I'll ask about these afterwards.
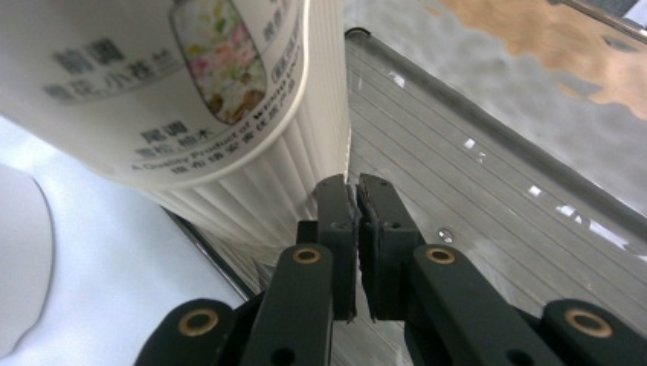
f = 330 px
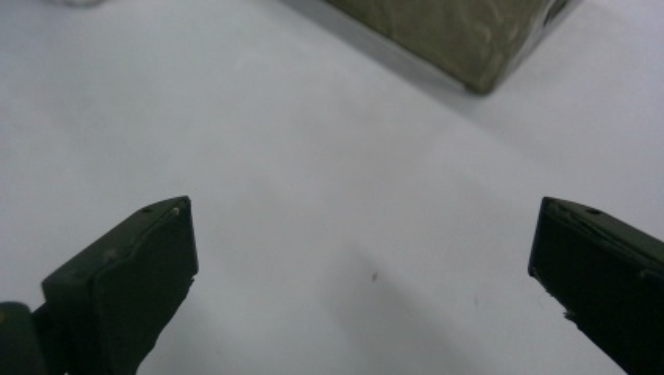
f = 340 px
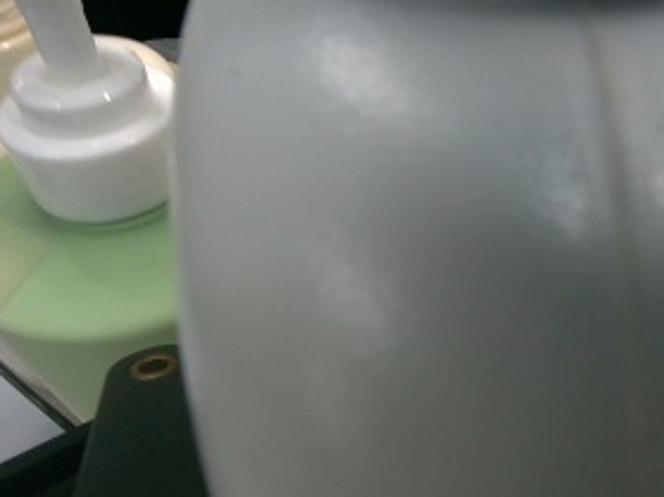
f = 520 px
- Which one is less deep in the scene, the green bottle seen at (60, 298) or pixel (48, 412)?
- The green bottle seen at (60, 298).
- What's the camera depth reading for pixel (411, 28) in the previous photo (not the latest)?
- 20.0 centimetres.
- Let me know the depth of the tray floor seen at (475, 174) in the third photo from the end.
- 17.6 centimetres.
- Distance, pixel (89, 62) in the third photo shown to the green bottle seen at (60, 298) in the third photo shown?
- 4.9 centimetres.
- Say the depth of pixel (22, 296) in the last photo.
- 11.5 centimetres.
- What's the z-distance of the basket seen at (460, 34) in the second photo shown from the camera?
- 17.9 centimetres.
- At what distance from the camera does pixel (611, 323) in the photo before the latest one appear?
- 6.6 centimetres.
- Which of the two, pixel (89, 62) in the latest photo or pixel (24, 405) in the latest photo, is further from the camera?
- Pixel (24, 405) in the latest photo.
